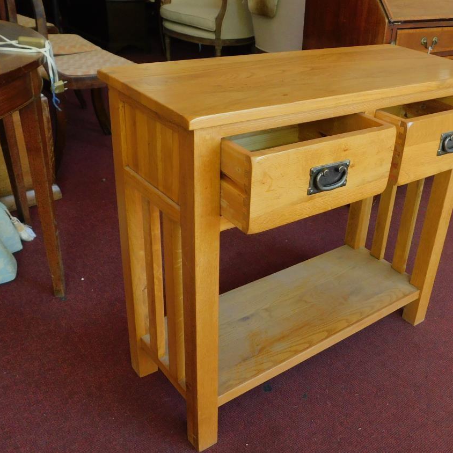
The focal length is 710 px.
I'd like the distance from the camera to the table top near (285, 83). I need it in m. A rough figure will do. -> 1.6 metres
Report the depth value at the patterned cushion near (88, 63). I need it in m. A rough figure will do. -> 2.9 metres
